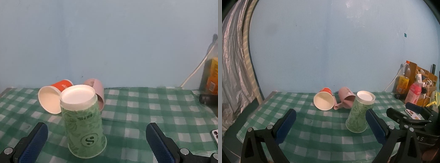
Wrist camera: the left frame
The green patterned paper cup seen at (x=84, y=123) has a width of 2.5 in.
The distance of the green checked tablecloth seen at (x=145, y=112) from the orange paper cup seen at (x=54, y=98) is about 10.7 in.
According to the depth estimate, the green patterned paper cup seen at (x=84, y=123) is 7.9 in from the camera.
